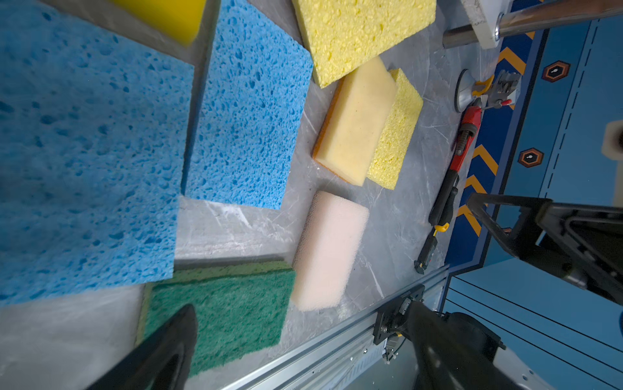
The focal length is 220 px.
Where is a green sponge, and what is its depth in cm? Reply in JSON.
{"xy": [238, 297], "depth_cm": 17.0}
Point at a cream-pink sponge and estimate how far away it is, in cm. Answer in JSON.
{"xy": [334, 229], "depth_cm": 22.4}
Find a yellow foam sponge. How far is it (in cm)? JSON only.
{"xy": [384, 171], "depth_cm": 27.8}
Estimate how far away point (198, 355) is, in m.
0.159
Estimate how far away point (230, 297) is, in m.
0.166
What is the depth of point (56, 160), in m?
0.097
